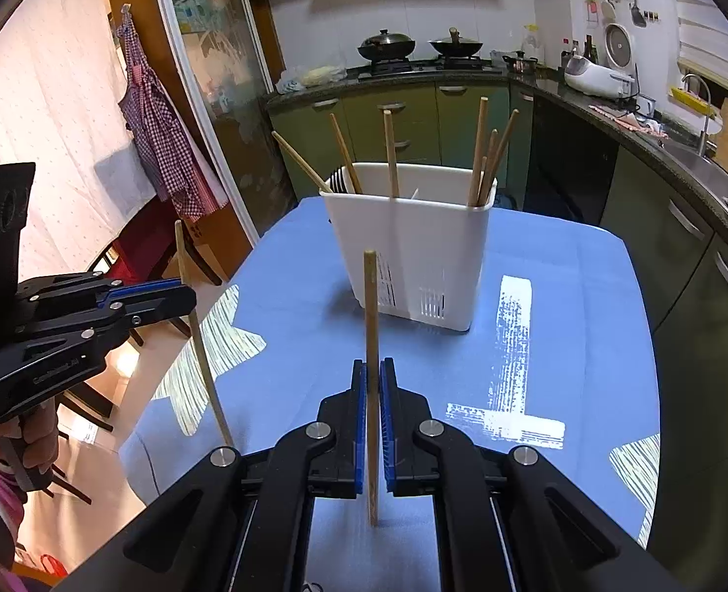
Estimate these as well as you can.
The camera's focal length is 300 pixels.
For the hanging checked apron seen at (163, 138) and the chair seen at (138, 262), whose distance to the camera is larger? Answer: the chair
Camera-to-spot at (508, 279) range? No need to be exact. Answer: roughly 35 cm
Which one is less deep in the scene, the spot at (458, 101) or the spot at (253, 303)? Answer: the spot at (253, 303)
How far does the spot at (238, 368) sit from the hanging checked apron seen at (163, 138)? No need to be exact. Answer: roughly 105 cm
